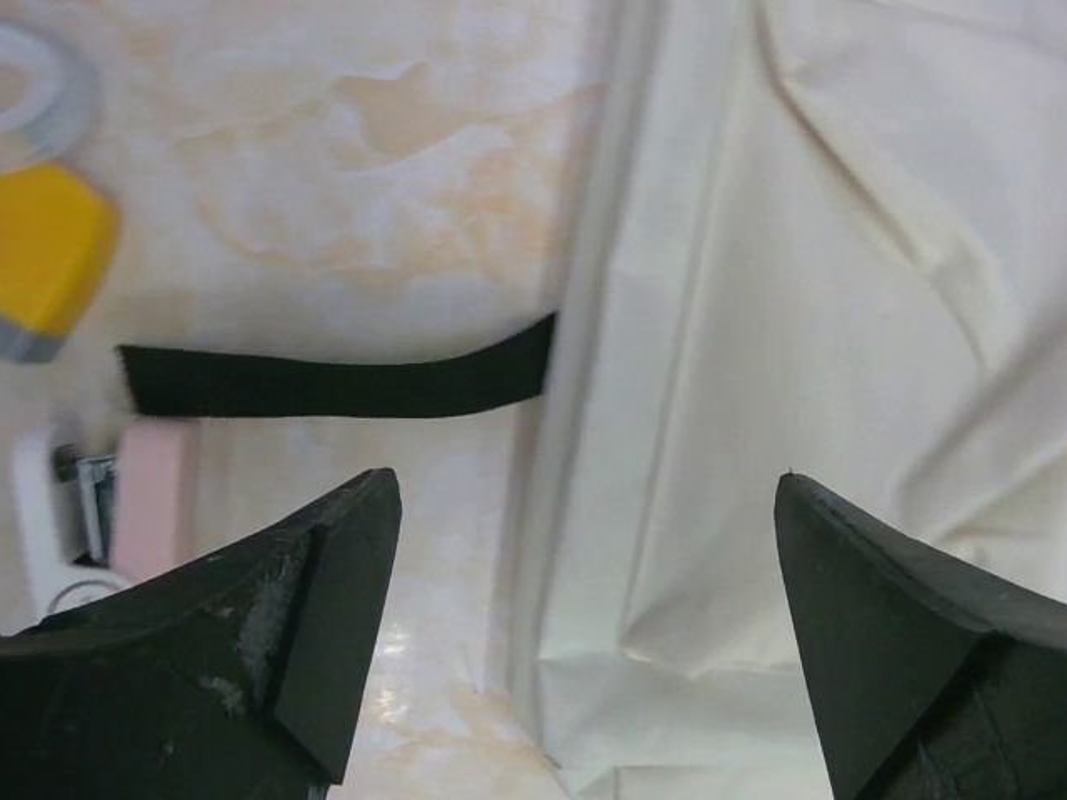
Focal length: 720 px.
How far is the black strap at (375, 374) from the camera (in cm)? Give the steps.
Physical span ≈ 12.8 cm
Edge pixels: (130, 392), (547, 362)
Span in the image = √((547 − 130)² + (392 − 362)²) = 418 px
Depth = focal length × physical span / span in the image = 720 × 12.8 / 418 = 22.0 cm
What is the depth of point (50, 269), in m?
0.19
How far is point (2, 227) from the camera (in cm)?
18.9
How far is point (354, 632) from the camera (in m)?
0.12
